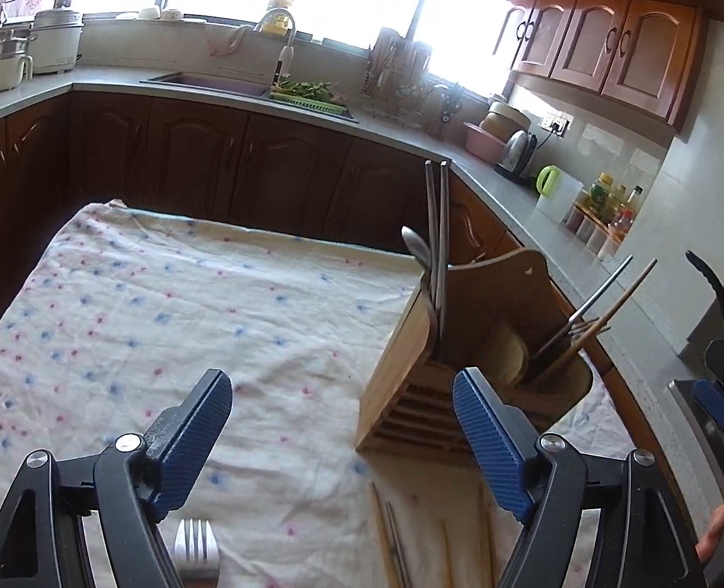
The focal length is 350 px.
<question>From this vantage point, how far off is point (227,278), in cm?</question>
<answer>37.3 centimeters.</answer>
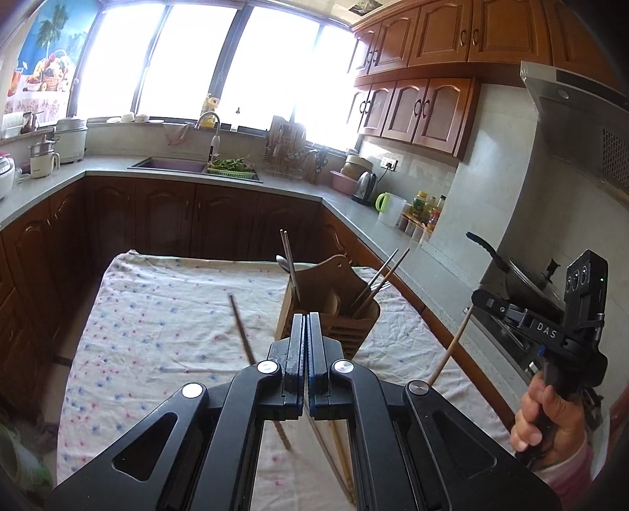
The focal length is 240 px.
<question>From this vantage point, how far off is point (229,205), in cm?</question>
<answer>126.3 centimeters.</answer>
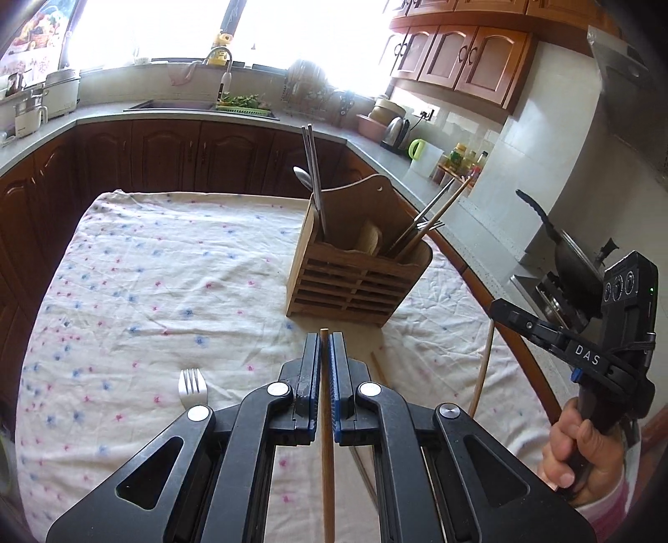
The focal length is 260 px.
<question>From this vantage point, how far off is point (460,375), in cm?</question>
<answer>33.0 centimeters.</answer>
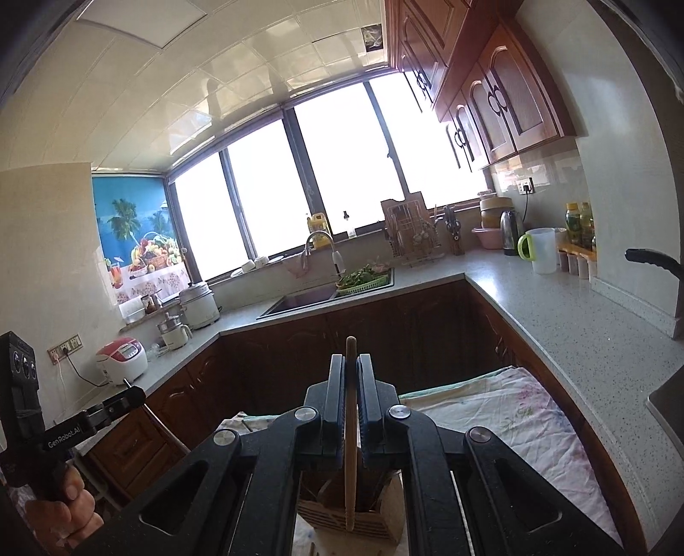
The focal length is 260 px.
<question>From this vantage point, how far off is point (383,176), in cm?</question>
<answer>177.0 centimeters.</answer>
